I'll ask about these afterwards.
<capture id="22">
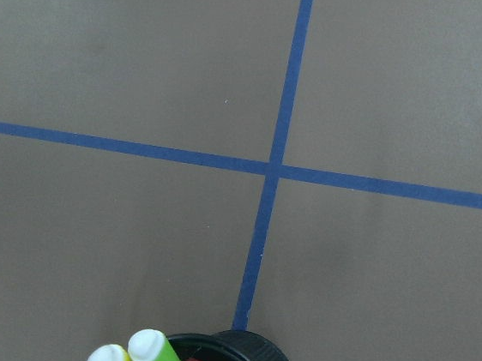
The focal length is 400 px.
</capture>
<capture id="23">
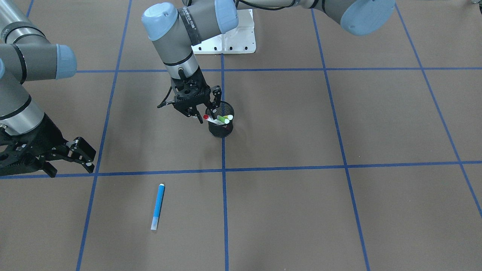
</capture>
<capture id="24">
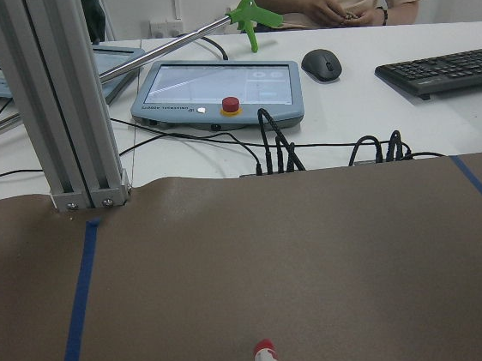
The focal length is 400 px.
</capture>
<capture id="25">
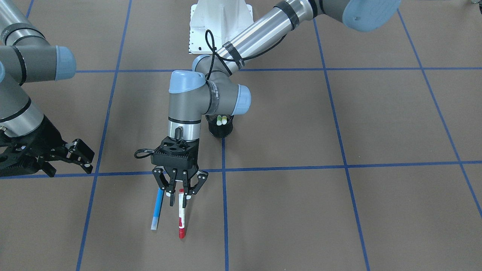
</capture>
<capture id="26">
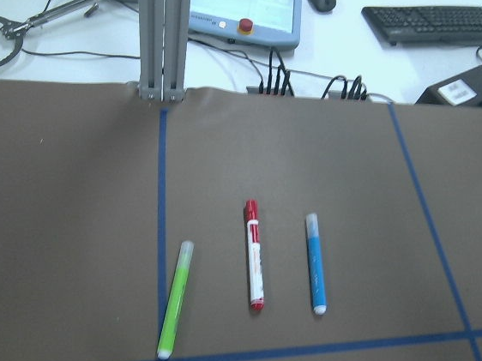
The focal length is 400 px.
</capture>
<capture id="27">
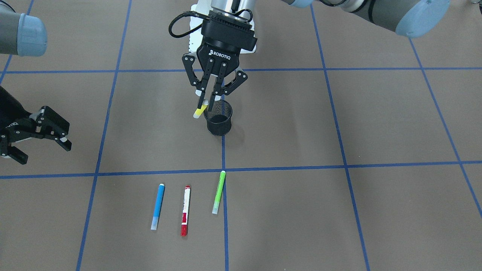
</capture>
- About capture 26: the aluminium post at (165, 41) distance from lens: 51.8 cm
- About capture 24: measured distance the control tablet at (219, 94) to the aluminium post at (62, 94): 43.9 cm
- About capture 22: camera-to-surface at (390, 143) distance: 28.0 cm
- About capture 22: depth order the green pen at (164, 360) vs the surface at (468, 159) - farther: the surface at (468, 159)
